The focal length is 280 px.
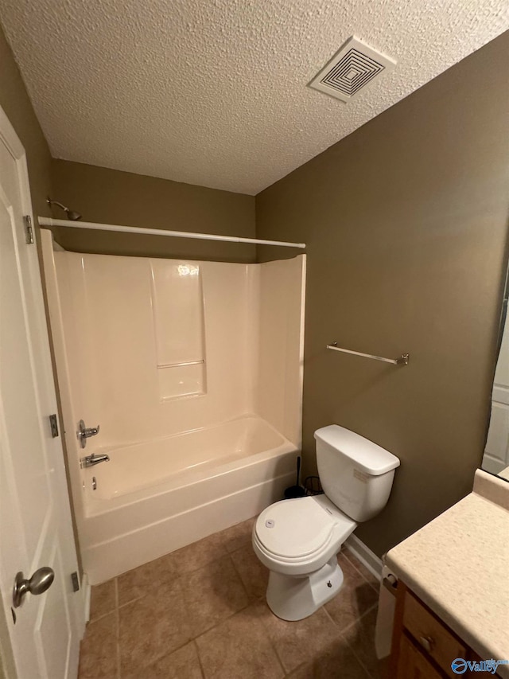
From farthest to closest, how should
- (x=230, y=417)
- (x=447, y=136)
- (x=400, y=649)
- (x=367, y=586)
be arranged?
1. (x=230, y=417)
2. (x=367, y=586)
3. (x=447, y=136)
4. (x=400, y=649)

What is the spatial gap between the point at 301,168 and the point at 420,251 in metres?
1.08

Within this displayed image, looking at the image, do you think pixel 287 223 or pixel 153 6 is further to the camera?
pixel 287 223

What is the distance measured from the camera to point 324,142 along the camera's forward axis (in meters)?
1.55

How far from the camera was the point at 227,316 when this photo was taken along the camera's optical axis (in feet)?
7.94

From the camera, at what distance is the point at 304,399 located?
2.00 m

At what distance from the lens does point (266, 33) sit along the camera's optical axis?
34.7 inches

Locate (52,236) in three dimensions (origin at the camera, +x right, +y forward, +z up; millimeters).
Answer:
(-1009, 1379, 517)

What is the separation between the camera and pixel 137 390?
2.16 m

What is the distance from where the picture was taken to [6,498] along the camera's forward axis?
60 centimetres

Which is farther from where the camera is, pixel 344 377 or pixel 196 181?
pixel 196 181

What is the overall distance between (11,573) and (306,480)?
1.79m

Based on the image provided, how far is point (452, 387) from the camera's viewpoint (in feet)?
3.70

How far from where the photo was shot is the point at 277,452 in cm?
199

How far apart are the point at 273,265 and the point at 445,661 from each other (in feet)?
6.92

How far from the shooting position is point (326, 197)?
1.68 m

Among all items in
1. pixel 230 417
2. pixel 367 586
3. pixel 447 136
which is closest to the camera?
pixel 447 136

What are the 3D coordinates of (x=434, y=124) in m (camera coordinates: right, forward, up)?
(0.73, 1.12, 0.87)

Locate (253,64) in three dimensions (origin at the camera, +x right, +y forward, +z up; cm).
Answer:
(0, 101, 100)

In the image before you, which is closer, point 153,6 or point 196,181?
point 153,6

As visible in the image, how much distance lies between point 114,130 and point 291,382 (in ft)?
6.07

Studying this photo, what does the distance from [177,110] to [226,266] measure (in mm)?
1167

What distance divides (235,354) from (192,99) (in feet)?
5.82
